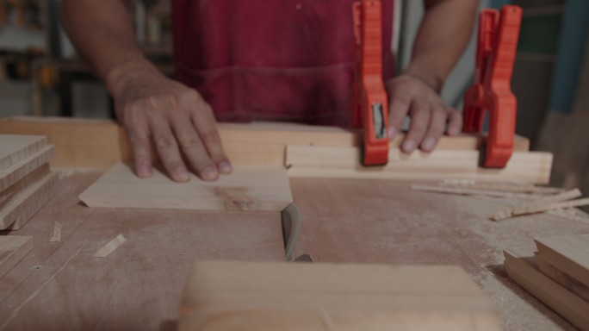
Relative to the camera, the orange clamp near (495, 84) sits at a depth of 29 inches.
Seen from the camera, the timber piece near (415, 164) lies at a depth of 30 inches.
